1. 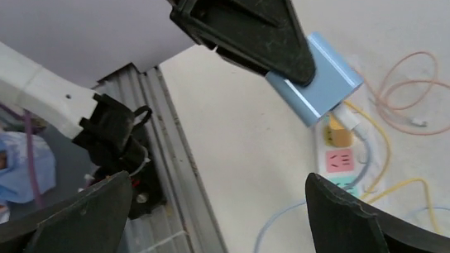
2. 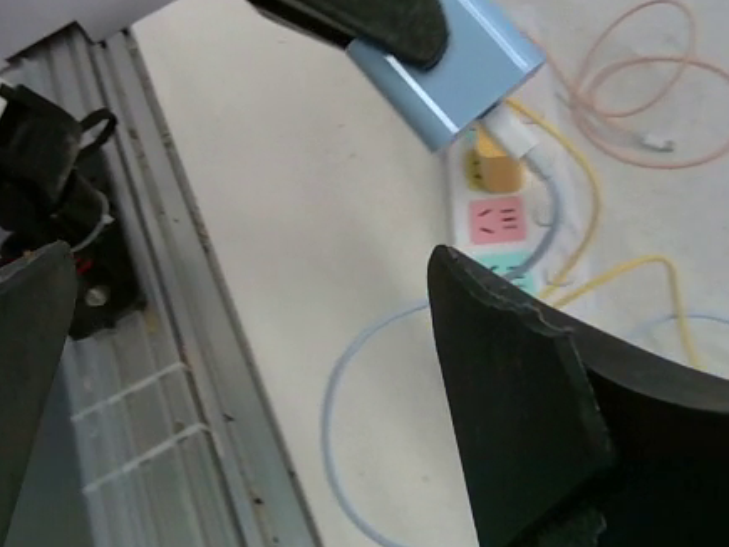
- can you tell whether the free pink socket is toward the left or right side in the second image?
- Right
